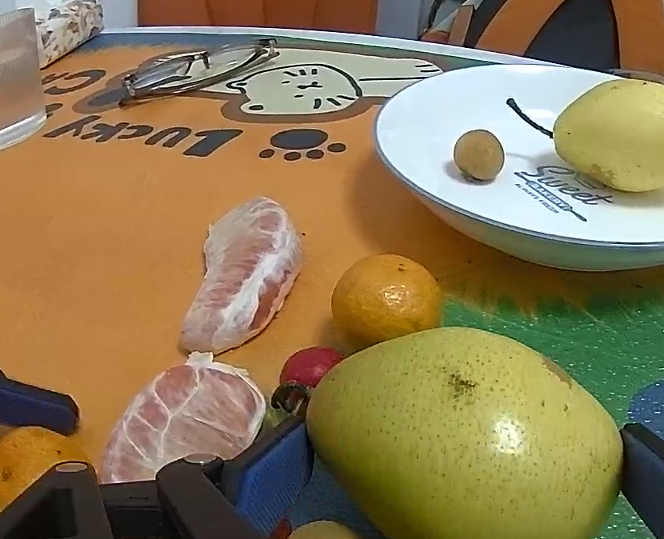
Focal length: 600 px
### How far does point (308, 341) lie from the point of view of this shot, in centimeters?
About 23.2 cm.

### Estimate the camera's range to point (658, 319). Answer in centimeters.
About 22.0 cm.

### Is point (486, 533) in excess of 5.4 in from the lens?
No.

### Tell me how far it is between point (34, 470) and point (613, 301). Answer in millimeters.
About 225 mm.

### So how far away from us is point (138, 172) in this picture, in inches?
About 14.2 in.

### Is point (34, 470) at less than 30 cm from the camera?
Yes.

